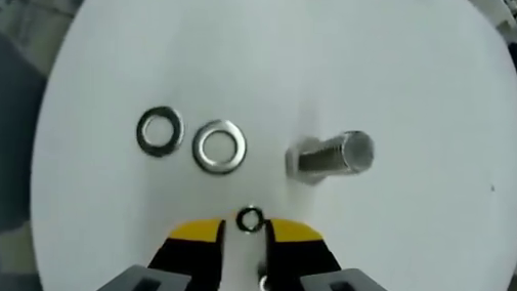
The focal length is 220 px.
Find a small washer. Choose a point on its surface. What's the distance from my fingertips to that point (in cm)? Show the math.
Where the fingertips would meet: at (242, 224), depth ~ 12.5 cm
Small washer: at (250, 218), depth ~ 12.7 cm
Forward = object depth - fingertip depth = 12.7 - 12.5 = 0.2 cm
Right of the fingertips ~ 0.5 cm
Down from the fingertips ~ -0.3 cm
Straight-line distance = sqrt(forward**2 + right**2 + down**2) = sqrt(0.2**2 + 0.5**2 + (-0.3)**2) = 0.6 cm
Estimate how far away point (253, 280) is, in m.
0.116
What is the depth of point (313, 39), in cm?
15.8
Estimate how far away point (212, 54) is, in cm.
15.3
